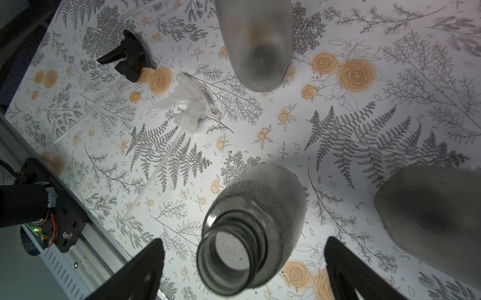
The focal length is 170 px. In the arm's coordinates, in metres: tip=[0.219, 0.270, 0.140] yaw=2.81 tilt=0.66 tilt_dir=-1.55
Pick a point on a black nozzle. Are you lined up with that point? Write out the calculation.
Black nozzle: pixel (125, 58)
Spot straight below the gripper: (269, 209)
Gap right in the image ~ -0.251 m
Gap up in the image ~ 0.234 m
Image right, in the arm's axes = (cos(yaw), sin(yaw)) = (cos(2.81), sin(2.81)) = (-0.946, 0.326)
Image up, in the arm's axes = (-sin(yaw), cos(yaw)) = (-0.326, -0.946)
Move = gap right * image right + gap up * image up = -0.251 * (-0.946, 0.326) + 0.234 * (-0.326, -0.946) = (0.161, -0.303) m
Target = tip + move = (0.219, 0.270) + (0.161, -0.303) = (0.380, -0.033) m
Distance to move = sqrt(0.161**2 + (-0.303)**2) = 0.343 m
Lined up (within 0.02 m)? 0.343 >= 0.02, so no
